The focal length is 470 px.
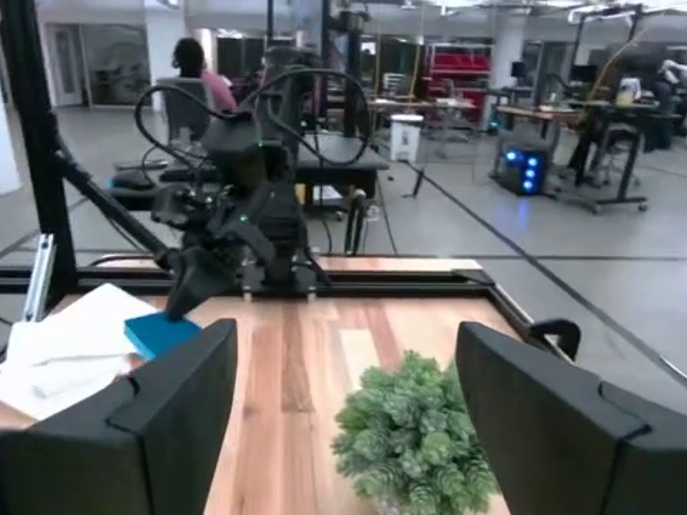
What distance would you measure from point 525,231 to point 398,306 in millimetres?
3564

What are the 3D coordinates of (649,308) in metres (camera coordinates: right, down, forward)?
(1.773, 0.297, 2.854)

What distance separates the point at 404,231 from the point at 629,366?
197.8cm

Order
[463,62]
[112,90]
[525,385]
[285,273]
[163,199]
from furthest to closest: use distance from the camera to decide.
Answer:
[463,62] → [112,90] → [285,273] → [163,199] → [525,385]

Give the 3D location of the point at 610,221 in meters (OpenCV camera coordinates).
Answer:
(2.418, -0.331, 4.438)

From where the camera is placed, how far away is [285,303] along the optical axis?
2.557 feet

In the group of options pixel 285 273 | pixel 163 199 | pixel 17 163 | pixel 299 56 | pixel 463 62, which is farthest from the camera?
pixel 463 62

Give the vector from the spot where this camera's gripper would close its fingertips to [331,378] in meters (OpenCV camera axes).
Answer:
(-0.018, 0.137, 0.491)

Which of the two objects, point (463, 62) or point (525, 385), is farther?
point (463, 62)

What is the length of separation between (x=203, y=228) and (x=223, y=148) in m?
0.09

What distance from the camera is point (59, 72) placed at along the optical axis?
185.70 inches

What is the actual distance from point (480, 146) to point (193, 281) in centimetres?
654.0

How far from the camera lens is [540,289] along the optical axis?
3023 millimetres

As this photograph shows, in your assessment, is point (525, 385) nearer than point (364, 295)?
Yes

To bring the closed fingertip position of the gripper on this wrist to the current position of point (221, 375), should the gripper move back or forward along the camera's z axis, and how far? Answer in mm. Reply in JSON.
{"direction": "back", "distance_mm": 20}

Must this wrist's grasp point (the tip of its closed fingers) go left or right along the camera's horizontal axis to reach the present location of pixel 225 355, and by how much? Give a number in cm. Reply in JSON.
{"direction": "left", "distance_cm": 2.5}

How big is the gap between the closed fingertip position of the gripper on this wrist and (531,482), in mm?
46

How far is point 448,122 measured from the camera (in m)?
6.28

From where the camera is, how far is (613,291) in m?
3.06

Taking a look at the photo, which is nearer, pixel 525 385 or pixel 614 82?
pixel 525 385

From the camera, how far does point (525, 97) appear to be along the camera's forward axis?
585.9cm

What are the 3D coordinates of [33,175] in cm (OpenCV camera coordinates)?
(-47.4, -12.6, 67.4)

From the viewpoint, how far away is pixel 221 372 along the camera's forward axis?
90mm

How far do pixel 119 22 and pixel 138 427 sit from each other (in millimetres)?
5890

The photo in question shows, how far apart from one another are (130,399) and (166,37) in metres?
5.76

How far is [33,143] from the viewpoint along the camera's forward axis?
2.156 feet

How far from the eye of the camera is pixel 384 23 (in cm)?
562.1
